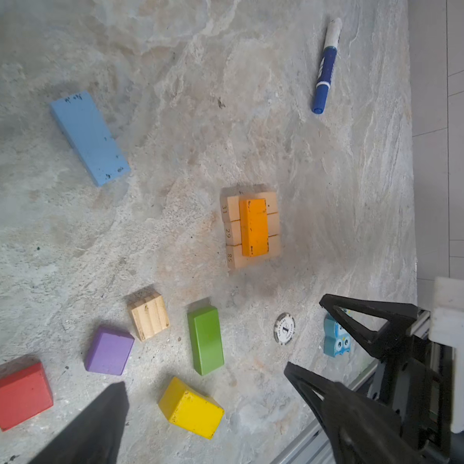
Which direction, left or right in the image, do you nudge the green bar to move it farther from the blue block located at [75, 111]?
right
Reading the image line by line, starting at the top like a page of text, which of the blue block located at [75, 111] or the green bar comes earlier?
the blue block
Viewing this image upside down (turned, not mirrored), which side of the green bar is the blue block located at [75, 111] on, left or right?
right
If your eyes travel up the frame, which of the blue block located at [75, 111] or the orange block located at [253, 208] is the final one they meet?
the blue block
